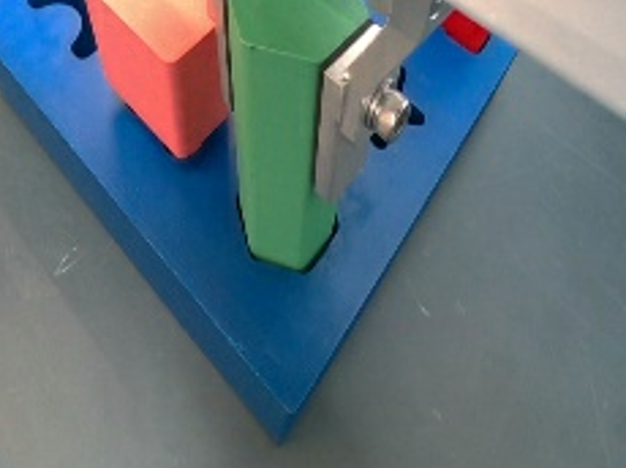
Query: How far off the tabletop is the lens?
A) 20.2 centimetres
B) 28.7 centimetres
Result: A) 20.2 centimetres
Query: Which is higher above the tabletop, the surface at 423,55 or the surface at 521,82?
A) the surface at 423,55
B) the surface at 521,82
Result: A) the surface at 423,55
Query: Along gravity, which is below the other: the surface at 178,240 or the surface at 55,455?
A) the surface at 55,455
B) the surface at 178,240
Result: A) the surface at 55,455
